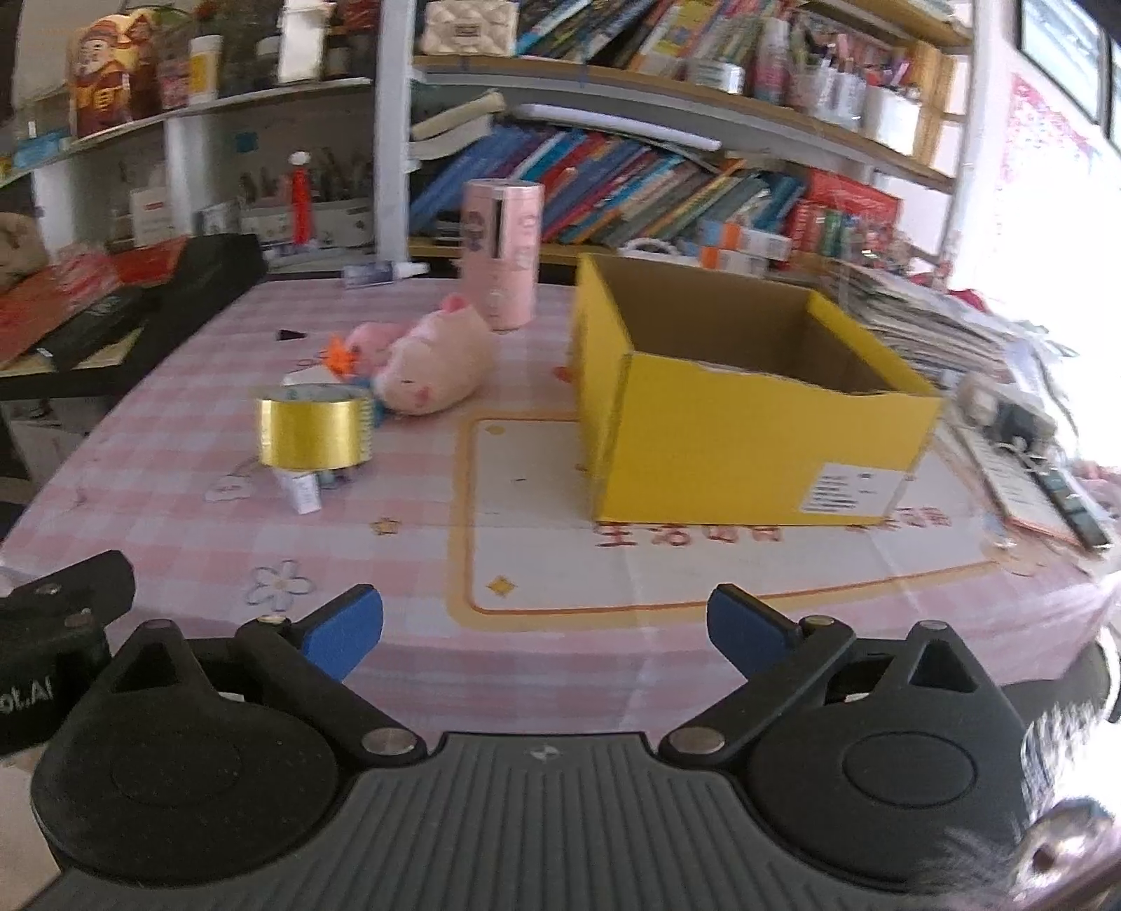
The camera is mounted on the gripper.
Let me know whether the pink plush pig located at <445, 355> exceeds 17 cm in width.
No
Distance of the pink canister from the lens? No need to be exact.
About 50 cm
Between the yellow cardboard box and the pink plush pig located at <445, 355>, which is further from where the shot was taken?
The pink plush pig
